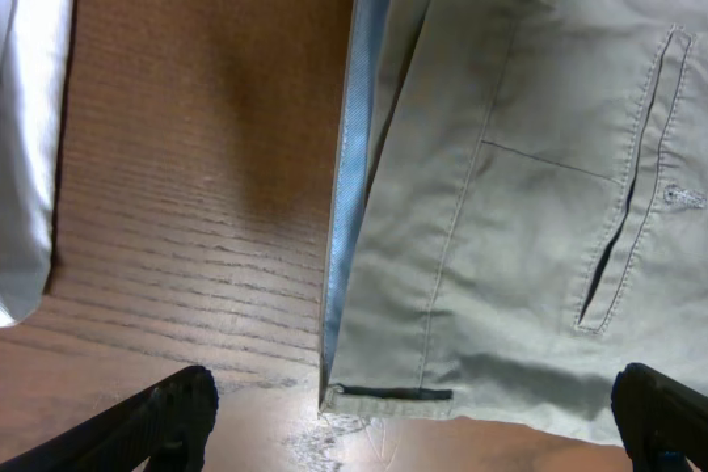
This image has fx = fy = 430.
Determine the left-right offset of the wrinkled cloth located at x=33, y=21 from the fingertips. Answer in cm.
left by 12.9
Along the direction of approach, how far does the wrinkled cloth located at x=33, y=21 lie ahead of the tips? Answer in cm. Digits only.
9.0
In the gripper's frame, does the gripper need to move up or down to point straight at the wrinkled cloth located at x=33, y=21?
up
